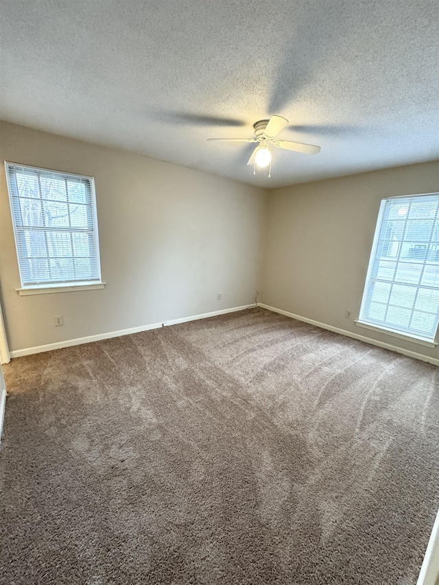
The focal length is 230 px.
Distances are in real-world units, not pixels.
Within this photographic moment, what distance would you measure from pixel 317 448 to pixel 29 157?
379 centimetres

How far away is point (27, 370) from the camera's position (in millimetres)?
2422

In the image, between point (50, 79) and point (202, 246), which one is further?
point (202, 246)

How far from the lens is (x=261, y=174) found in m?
3.67

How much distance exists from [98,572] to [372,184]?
445cm

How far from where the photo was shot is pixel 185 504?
1274mm

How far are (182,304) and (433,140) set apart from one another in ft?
11.9

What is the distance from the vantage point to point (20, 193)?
247 centimetres

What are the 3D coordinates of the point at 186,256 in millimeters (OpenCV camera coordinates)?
(-537, -587, 3801)

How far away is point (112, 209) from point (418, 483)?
381 centimetres

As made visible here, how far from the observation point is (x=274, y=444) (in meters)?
1.67

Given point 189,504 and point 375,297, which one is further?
point 375,297

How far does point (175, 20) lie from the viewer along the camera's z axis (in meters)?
1.14

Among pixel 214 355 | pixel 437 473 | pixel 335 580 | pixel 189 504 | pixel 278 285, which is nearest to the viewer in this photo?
pixel 335 580

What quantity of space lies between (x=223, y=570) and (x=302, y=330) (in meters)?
3.22

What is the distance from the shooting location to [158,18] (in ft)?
3.72

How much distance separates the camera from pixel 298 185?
4.13 metres

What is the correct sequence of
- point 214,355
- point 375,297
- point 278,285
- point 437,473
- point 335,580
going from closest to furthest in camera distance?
point 335,580
point 437,473
point 214,355
point 375,297
point 278,285

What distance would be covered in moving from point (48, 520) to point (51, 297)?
2235mm

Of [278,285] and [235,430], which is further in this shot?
[278,285]

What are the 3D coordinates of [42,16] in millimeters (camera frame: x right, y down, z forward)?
(-876, -1366, 1141)

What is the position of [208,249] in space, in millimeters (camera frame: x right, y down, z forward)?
(-186, -758, 4047)

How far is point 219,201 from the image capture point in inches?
157
